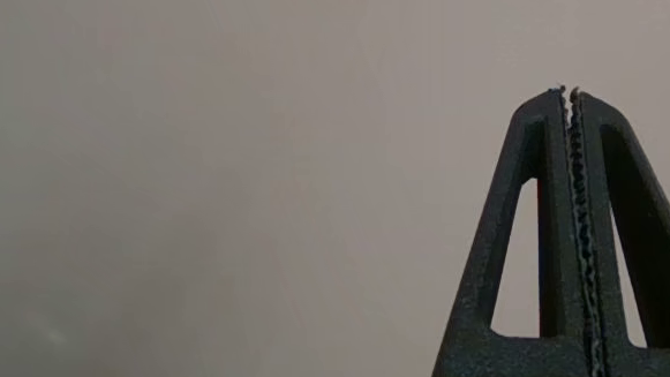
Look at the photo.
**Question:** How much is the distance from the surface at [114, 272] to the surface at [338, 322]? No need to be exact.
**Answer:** about 7 in

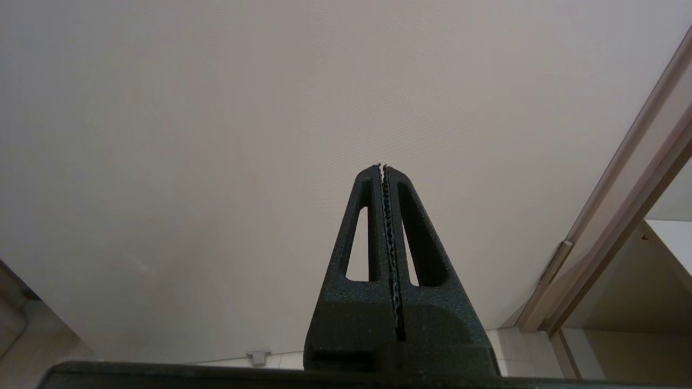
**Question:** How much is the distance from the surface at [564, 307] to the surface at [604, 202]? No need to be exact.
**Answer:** about 12 in

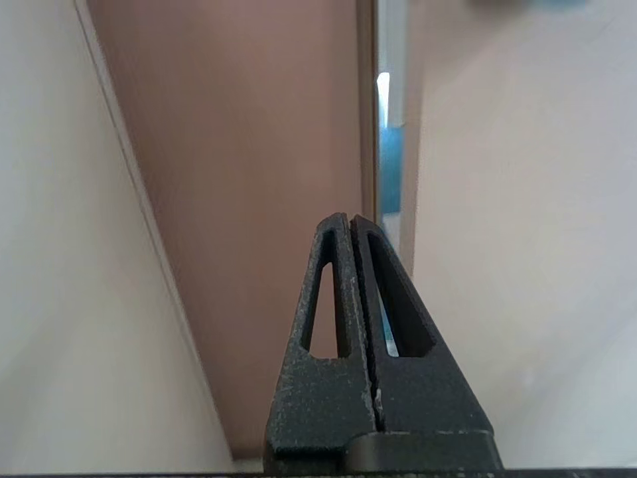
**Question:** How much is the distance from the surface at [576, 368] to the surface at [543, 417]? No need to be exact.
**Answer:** about 5 in

